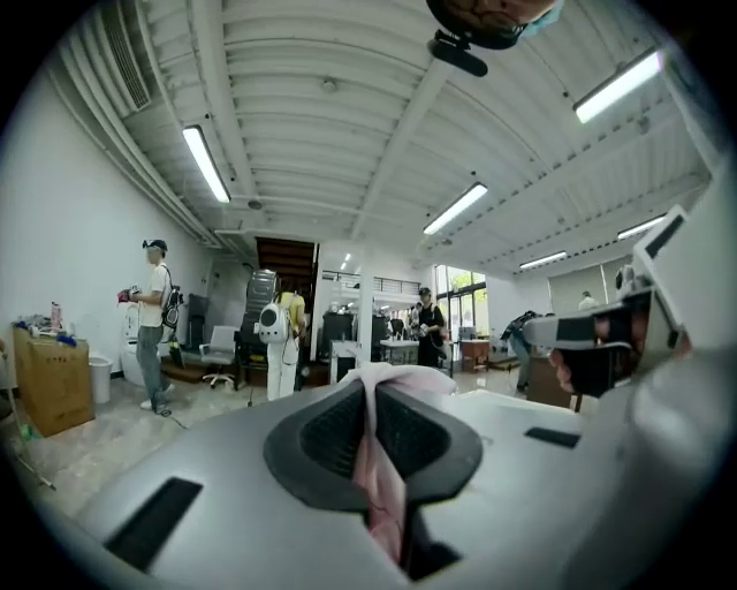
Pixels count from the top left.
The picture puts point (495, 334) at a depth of 5.09 m.
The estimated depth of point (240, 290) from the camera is 4.08 m.
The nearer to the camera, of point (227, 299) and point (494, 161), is point (494, 161).
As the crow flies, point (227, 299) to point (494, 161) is 5.93 m.
